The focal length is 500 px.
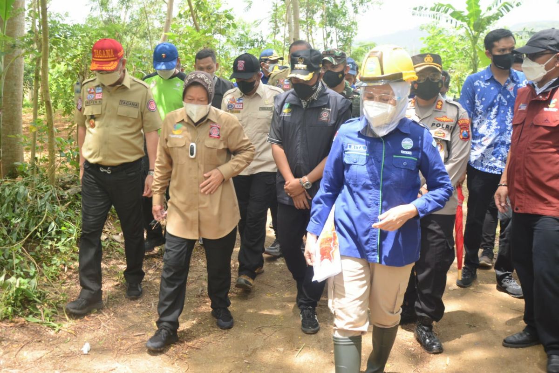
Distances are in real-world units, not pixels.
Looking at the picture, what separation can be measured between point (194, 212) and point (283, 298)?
1.55m

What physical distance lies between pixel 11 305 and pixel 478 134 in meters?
4.66

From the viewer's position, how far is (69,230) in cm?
551

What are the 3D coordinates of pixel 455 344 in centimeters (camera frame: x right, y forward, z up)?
(146, 418, -131)

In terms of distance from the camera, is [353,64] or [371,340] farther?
[353,64]

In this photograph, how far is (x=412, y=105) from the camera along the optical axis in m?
4.40

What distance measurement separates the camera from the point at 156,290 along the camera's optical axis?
5.08 m

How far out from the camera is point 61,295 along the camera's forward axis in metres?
4.59

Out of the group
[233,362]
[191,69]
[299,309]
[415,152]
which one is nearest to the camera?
[415,152]

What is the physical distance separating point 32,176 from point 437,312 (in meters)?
4.78

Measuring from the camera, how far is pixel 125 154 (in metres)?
4.48

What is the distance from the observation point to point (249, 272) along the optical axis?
508cm

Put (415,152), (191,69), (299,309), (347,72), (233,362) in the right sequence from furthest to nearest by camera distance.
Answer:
(191,69) > (347,72) > (299,309) > (233,362) > (415,152)

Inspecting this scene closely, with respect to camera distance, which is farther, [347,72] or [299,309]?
[347,72]

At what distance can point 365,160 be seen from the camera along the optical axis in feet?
9.95

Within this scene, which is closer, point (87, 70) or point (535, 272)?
point (535, 272)

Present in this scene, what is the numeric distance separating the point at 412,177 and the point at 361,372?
153 cm

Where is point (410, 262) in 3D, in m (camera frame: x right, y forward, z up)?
(0.80, 3.09, -0.46)

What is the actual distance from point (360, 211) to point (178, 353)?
6.28ft

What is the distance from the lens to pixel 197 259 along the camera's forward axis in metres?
5.95

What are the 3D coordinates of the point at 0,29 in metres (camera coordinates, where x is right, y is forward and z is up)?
(-3.16, 5.70, 1.77)

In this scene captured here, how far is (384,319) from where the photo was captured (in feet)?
10.5

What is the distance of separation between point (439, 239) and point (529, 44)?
1.63 meters
